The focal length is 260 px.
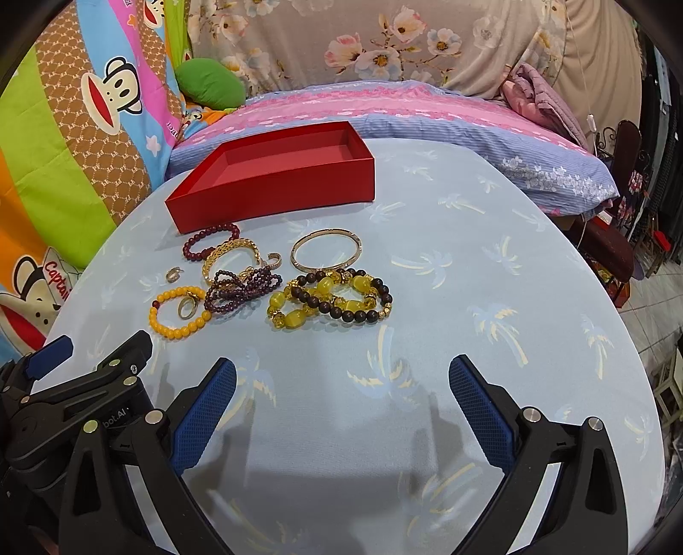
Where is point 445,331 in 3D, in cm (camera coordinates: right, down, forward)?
(6.7, 2.9, 16.4)

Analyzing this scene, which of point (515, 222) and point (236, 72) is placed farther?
point (236, 72)

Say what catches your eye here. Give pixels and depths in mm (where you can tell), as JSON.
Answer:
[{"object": "empty red box", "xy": [273, 192], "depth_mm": 258}, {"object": "purple bead strand", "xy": [241, 286]}, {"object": "thin gold bangle", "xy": [327, 250]}, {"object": "yellow bead bracelet", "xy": [177, 312]}, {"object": "table", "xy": [470, 278], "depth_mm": 195}]

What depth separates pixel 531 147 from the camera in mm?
442

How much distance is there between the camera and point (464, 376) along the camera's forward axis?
97 millimetres

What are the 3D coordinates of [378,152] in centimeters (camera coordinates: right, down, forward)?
(5.9, -22.3, 39.6)

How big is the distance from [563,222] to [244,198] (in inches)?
28.54

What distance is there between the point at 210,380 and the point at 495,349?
0.163m

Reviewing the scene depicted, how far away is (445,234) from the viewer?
0.767 ft

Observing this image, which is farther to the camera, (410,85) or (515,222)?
(410,85)

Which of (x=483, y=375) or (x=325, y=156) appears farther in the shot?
(x=325, y=156)

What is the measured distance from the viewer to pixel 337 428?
0.423 ft

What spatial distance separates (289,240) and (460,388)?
0.196 m

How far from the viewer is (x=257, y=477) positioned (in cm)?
11.0

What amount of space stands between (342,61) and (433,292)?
127.1 centimetres

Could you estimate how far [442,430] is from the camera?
121 millimetres

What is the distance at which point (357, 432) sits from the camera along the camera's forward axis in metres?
0.127

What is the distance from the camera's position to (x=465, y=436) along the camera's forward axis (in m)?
0.116
